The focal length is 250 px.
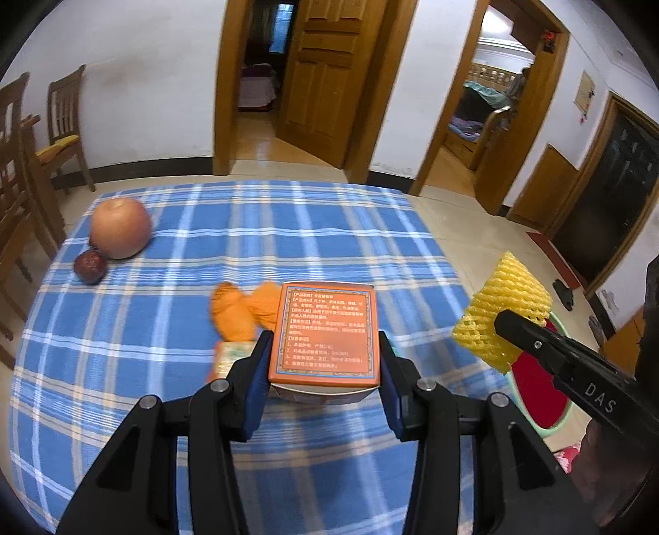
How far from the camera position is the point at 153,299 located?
0.200 metres

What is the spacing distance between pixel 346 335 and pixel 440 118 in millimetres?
1702

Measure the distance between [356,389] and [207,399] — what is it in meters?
0.056

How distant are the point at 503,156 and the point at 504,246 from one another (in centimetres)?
85.1

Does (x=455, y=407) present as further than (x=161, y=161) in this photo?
No

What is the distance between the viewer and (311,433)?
0.157 m

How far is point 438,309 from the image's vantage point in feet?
0.849

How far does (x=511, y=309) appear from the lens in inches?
5.37

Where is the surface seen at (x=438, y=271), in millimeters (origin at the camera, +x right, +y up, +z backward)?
(142, 2, -301)

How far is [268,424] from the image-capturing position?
15.6 cm

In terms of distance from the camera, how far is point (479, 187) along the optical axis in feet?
6.672

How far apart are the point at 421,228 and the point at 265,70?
11.708 feet

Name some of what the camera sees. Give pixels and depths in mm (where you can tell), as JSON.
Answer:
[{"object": "small dark red fruit", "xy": [89, 265]}, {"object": "blue checked tablecloth", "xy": [246, 230], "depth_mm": 287}, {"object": "orange carton", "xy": [327, 333], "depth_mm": 102}, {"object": "large apple", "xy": [120, 227], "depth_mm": 192}]

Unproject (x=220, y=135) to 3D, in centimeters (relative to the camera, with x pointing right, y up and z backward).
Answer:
(-62.5, 80.4, -123.6)

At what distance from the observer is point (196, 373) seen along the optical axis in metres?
0.168

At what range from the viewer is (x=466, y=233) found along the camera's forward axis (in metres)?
1.537

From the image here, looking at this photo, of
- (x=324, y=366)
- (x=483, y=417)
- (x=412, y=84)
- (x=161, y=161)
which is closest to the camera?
(x=483, y=417)

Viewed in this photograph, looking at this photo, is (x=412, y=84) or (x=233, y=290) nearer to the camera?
(x=233, y=290)
